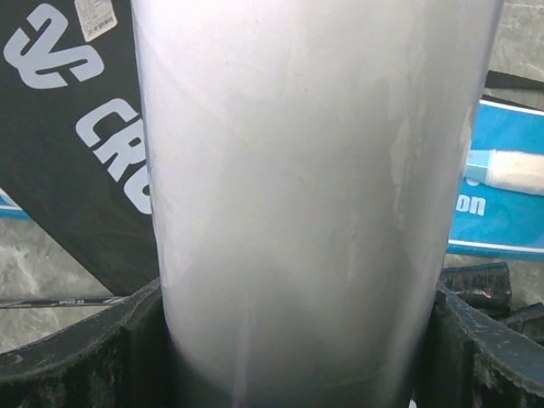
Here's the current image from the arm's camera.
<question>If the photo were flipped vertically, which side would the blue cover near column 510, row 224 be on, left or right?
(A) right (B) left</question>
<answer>A</answer>
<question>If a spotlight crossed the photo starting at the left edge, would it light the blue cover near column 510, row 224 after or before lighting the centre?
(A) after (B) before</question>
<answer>A</answer>
